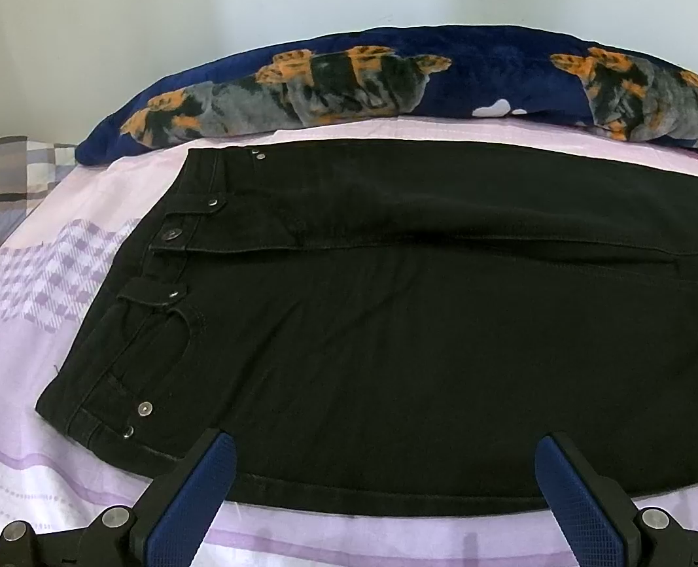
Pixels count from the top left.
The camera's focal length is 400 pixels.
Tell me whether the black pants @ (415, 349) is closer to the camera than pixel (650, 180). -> yes
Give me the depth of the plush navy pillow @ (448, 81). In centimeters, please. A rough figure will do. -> 44 cm
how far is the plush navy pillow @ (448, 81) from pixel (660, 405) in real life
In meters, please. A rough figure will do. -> 0.42 m
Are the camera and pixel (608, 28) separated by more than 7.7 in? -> yes
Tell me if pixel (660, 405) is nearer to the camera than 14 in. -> yes
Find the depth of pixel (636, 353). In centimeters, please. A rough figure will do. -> 19 cm
